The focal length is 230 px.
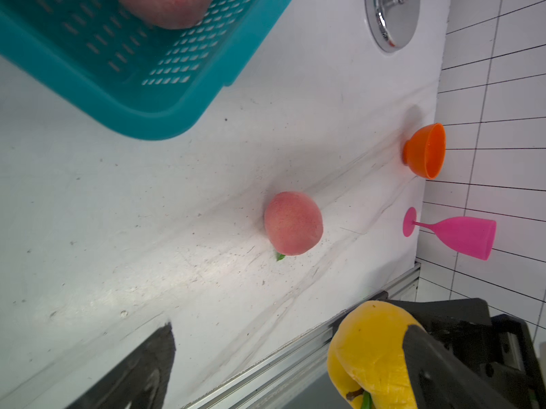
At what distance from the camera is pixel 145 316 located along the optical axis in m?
0.241

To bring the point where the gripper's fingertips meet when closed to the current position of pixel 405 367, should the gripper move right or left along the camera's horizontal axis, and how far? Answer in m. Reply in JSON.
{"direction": "right", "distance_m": 0.079}

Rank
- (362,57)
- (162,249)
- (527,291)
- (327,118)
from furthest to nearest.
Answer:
(527,291), (362,57), (327,118), (162,249)

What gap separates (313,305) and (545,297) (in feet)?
1.717

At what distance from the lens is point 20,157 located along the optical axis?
175 mm

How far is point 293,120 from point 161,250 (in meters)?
0.220

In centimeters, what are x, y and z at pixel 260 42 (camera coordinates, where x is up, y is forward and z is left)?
(10.4, 15.9, 0.8)

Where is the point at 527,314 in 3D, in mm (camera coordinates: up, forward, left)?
(-234, 493, -578)

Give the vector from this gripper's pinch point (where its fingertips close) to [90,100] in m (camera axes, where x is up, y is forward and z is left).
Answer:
(0.096, 0.016, 0.089)

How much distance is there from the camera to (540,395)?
13.8 cm

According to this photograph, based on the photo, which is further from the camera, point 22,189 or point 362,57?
point 362,57

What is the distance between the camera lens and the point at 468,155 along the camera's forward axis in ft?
1.821

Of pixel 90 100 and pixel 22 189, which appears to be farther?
pixel 22 189

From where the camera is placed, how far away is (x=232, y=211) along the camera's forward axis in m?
0.280

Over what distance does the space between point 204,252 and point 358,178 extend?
0.980 ft

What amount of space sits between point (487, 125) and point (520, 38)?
0.553ft

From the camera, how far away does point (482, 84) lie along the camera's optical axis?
20.55 inches

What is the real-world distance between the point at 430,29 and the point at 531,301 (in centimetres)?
61.1

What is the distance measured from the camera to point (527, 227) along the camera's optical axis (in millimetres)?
480

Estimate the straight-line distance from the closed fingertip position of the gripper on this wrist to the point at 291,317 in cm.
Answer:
30.4

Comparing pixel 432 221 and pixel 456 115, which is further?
pixel 432 221

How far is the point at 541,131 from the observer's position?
45.2 centimetres

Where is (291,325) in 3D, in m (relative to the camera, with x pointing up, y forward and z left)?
(-0.185, 0.374, -0.031)

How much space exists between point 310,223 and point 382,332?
132 mm

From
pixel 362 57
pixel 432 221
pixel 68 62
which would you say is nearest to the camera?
pixel 68 62

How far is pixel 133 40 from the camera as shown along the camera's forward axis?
19.7 cm

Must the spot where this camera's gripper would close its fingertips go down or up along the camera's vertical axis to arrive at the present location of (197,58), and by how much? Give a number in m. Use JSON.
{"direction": "up", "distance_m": 0.144}
